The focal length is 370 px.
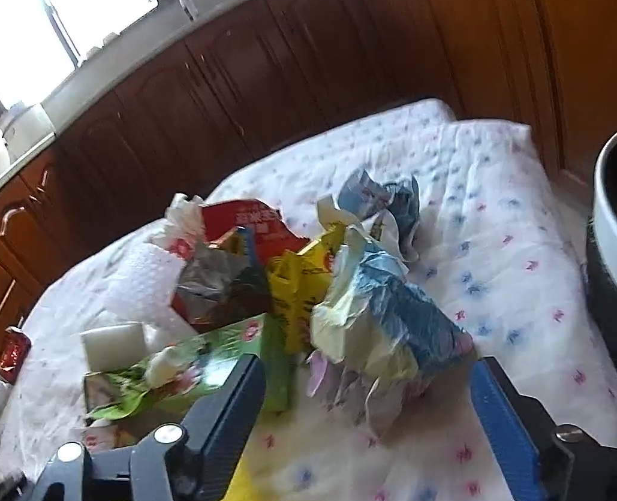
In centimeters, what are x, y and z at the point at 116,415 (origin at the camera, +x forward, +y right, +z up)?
(18.2, -11.8, -9.5)

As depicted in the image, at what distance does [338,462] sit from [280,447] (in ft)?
0.116

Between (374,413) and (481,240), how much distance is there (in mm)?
120

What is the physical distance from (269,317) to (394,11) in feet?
4.064

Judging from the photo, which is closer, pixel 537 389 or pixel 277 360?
pixel 537 389

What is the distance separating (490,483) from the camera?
0.366 feet

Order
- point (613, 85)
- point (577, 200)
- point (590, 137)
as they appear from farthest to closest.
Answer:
point (577, 200) > point (590, 137) > point (613, 85)

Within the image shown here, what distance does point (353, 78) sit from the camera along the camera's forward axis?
143.4 cm

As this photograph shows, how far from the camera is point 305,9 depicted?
1236 millimetres

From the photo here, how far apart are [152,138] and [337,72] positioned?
2.702ft

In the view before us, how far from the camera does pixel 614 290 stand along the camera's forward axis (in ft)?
0.444

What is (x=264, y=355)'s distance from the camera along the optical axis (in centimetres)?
18.7

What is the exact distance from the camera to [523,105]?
27.89 inches

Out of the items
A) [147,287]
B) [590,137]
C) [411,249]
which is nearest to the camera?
[411,249]

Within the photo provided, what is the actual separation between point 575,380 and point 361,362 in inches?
3.65

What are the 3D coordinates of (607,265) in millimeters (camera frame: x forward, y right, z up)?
(142, 150, -6)

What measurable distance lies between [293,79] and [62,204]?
1.064 meters

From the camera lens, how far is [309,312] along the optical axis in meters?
0.191

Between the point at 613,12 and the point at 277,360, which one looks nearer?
the point at 277,360

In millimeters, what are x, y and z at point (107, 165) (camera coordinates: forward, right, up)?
(1434, -904, 374)

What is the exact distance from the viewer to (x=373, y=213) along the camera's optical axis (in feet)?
0.736

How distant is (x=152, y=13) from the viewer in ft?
5.104
